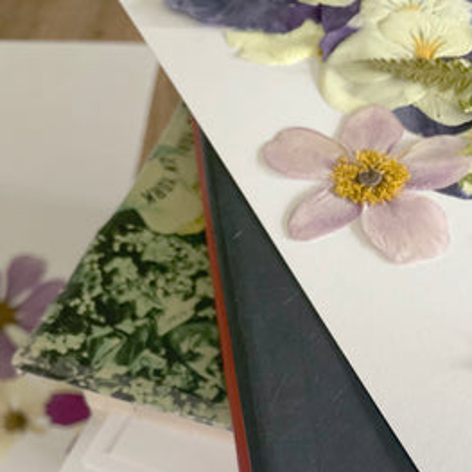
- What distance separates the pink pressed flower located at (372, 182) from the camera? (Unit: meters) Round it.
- roughly 0.44 meters
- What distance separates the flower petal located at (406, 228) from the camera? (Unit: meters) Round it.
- roughly 0.43 meters
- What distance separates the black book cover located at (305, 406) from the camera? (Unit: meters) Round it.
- roughly 0.42 meters
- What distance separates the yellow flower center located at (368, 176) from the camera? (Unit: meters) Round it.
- roughly 0.44 meters
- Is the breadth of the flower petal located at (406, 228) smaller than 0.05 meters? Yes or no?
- yes
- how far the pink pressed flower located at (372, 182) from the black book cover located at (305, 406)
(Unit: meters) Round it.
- roughly 0.08 meters
